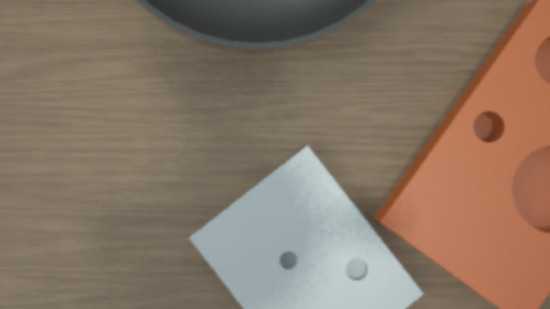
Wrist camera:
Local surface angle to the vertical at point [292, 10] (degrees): 57°
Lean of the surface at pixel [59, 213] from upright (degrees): 90°
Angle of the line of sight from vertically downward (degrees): 1°
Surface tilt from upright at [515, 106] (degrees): 90°
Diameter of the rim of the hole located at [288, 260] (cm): 1 cm
